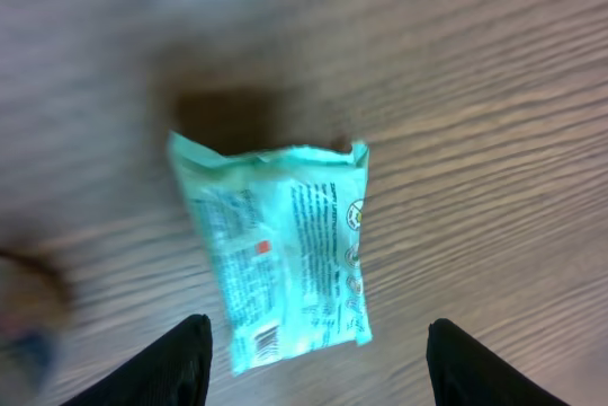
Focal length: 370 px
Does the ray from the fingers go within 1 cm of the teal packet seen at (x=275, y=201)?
No.
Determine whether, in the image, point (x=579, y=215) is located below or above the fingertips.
In the image, point (x=579, y=215) is above the fingertips.
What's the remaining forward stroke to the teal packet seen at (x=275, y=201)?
Around 5.7 cm forward.
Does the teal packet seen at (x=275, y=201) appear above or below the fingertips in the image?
In the image, the teal packet seen at (x=275, y=201) is above the fingertips.
